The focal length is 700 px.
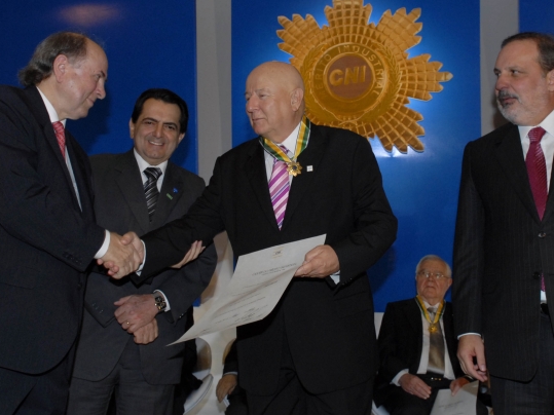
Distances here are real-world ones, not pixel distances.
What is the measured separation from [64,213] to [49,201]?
0.06 metres

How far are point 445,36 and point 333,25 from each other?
0.77 meters

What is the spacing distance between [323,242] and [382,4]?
9.48ft

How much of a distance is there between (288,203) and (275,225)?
3.7 inches

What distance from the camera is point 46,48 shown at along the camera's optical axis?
107 inches

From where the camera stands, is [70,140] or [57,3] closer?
[70,140]

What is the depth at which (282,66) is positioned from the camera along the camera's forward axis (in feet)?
9.23

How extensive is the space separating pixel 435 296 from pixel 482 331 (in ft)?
6.37

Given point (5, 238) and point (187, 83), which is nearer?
point (5, 238)

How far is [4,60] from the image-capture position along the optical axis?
5184 mm

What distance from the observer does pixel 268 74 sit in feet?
9.09

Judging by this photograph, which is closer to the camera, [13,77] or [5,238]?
[5,238]

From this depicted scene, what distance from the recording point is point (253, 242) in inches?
106

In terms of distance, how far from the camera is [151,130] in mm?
3416

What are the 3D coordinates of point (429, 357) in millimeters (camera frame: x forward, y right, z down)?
(4581, 992, 980)

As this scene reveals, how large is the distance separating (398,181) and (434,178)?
24 centimetres

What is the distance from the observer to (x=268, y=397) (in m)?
2.60

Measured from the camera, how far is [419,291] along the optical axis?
15.1 feet

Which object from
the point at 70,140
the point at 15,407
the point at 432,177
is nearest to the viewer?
the point at 15,407

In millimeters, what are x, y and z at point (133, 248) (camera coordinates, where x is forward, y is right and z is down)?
(2716, -553, 156)

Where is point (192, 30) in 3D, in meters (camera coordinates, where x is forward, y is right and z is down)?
(5.05, -0.61, -1.28)

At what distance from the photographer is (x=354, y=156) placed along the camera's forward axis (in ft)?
8.98

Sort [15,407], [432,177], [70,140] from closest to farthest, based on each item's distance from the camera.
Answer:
[15,407] < [70,140] < [432,177]
